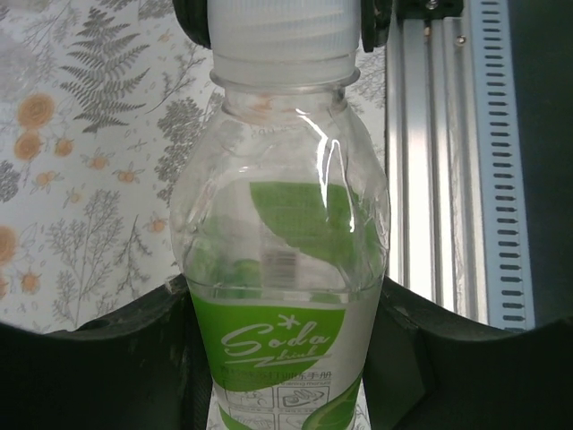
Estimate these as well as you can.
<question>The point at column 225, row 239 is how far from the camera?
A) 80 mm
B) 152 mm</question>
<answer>A)</answer>
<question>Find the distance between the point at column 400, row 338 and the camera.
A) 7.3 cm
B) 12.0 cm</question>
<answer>A)</answer>
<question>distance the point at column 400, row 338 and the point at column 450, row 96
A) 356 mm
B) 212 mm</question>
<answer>A)</answer>
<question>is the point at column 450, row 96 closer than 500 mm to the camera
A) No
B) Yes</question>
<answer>B)</answer>
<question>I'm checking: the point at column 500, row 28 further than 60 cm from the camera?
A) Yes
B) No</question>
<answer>B)</answer>
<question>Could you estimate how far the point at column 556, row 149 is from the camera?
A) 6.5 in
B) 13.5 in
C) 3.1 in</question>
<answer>B)</answer>
